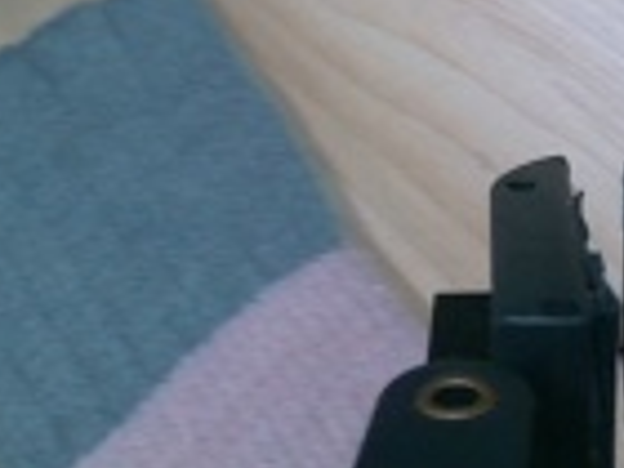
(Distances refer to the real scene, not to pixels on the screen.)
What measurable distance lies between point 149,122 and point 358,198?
2.17 inches

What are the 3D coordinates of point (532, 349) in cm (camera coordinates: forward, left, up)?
(7.3, -1.7, -0.9)

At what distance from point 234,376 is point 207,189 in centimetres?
4.6

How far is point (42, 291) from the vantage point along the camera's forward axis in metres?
0.237

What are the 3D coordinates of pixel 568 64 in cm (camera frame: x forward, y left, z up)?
(22.5, -6.1, 4.1)

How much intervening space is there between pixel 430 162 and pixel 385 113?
0.70 inches

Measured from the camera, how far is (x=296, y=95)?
0.803ft

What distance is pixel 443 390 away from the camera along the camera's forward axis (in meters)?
0.071

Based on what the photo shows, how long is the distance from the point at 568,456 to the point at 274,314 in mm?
142

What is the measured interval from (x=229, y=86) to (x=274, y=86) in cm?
1.1

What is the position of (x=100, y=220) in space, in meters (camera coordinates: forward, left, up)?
(0.239, 0.047, 0.004)

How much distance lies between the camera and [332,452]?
197 millimetres

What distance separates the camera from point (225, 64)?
0.248 meters

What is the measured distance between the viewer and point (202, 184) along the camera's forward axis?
0.768ft

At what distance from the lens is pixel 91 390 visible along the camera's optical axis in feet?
0.741

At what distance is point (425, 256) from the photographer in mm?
220

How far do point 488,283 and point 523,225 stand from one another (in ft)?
0.417

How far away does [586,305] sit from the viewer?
7.4cm
